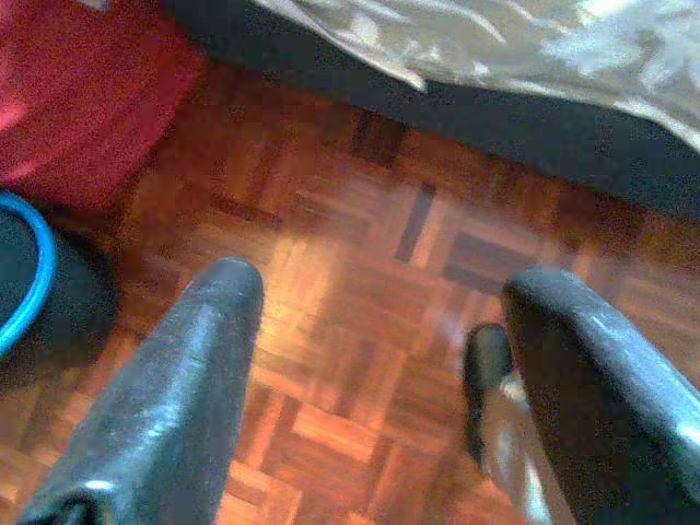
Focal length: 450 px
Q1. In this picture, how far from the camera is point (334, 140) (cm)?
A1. 69.5

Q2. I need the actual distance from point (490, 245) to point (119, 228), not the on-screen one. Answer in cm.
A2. 58.5

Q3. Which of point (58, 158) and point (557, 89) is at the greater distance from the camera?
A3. point (58, 158)

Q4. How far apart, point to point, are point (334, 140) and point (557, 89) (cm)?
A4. 36.3

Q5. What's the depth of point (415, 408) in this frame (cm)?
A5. 65.0

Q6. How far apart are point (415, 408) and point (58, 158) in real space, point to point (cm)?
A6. 58.6

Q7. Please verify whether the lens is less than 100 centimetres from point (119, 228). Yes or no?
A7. yes

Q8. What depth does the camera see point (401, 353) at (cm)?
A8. 66.0

